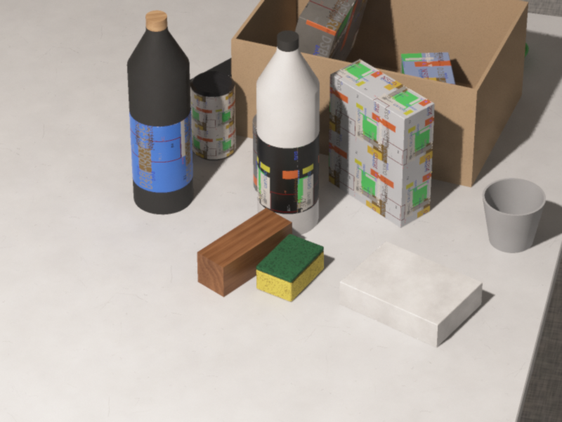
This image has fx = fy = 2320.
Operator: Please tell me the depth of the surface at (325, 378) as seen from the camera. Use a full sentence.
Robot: Looking through the camera, the surface at (325, 378) is about 3.07 m away.
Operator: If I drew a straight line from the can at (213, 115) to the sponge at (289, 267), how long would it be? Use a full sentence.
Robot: Taking depth into account, the can at (213, 115) and the sponge at (289, 267) are 0.33 m apart.
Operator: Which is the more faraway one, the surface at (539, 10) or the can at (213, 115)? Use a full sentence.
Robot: Comparing how far the surface at (539, 10) and the can at (213, 115) are from the camera, the farther is the surface at (539, 10).
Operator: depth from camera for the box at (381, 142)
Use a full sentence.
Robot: Looking through the camera, the box at (381, 142) is about 3.29 m away.
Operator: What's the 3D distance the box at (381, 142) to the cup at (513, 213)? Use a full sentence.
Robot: In the real scene, the box at (381, 142) and the cup at (513, 213) are separated by 0.22 m, point to point.
